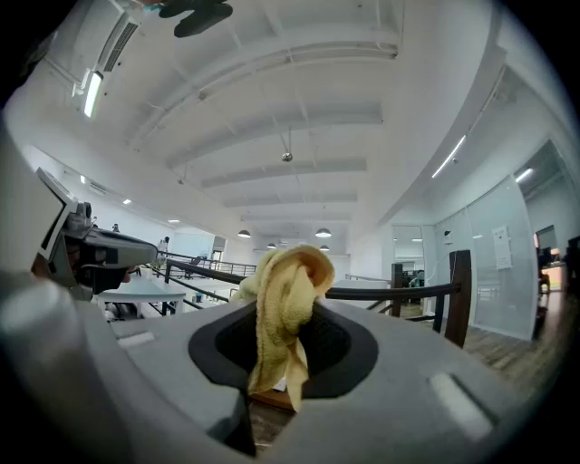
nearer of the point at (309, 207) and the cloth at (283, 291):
the cloth at (283, 291)
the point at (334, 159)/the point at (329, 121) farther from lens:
the point at (334, 159)
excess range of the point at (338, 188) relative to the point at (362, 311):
4.05 meters
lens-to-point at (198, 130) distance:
2.32 meters
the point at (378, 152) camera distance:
2.22 meters
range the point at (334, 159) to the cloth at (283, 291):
3.75 meters
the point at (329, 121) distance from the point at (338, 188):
2.35 meters
